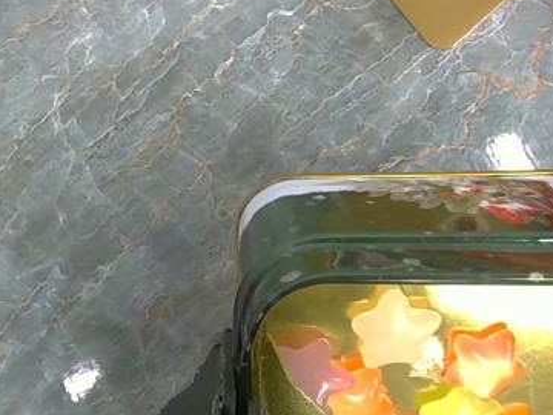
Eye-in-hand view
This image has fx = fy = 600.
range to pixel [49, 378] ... 23.1 centimetres
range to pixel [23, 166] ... 24.3 centimetres
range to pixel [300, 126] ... 27.1 centimetres
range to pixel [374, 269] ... 10.7 centimetres
